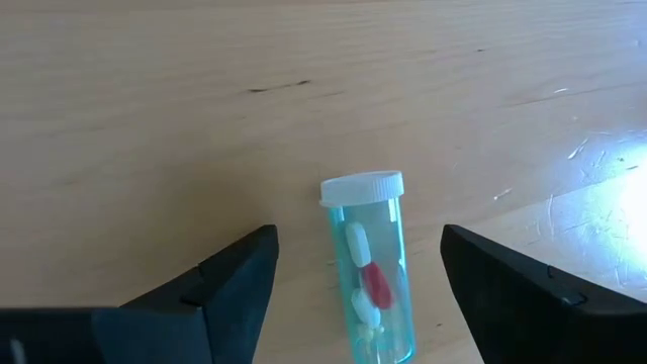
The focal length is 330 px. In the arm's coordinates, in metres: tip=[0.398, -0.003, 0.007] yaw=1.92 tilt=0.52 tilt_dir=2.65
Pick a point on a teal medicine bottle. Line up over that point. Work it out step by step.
Teal medicine bottle: pixel (368, 272)
Where the gripper would land: (356, 242)
Error right in the picture ≈ 0.004 m
Error up in the picture ≈ -0.011 m
Picture right, in the arm's axes = (cos(yaw), sin(yaw)) = (cos(1.92), sin(1.92)) = (-0.342, 0.940)
Picture up, in the arm's axes = (-sin(yaw), cos(yaw)) = (-0.940, -0.342)
Move = error right × picture right + error up × picture up = 0.004 × (-0.342, 0.940) + (-0.011) × (-0.940, -0.342) = (0.009, 0.008) m
Target = tip + move = (0.398, -0.003) + (0.009, 0.008) = (0.407, 0.005) m
Distance to move = √(0.009² + 0.008²) = 0.012 m
Lined up before moving (within 0.02 m)? 0.012 < 0.02, so yes
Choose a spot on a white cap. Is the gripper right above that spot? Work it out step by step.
White cap: pixel (361, 189)
Where the gripper would land: (356, 242)
Error right in the picture ≈ -0.001 m
Error up in the picture ≈ 0.017 m
Picture right, in the arm's axes = (cos(yaw), sin(yaw)) = (cos(1.92), sin(1.92)) = (-0.342, 0.940)
Picture up, in the arm's axes = (-sin(yaw), cos(yaw)) = (-0.940, -0.342)
Move = error right × picture right + error up × picture up = -0.001 × (-0.342, 0.940) + 0.017 × (-0.940, -0.342) = (-0.016, -0.007) m
Target = tip + move = (0.398, -0.003) + (-0.016, -0.007) = (0.382, -0.010) m
Distance to move = √((-0.016)² + (-0.007)²) = 0.017 m
Lined up (within 0.02 m)? 0.017 < 0.02, so yes
